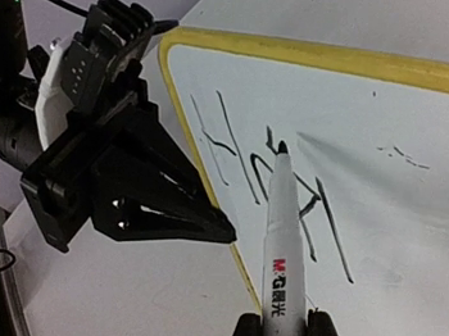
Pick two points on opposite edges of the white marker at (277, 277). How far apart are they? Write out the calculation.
Real span ≈ 1.0 cm
Edge pixels: (263, 277), (304, 277)
Apparent span = 304 − 263 = 41 px
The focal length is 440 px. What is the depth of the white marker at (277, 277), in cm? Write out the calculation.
Distance = focal length × real span ÷ apparent span = 440 × 1.0 ÷ 41 = 10.7 cm
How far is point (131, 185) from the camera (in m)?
0.211
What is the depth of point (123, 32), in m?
0.170
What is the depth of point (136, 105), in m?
0.264
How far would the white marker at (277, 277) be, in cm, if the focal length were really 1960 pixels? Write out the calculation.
Distance = focal length × real span ÷ apparent span = 1960 × 1.0 ÷ 41 = 47.8 cm
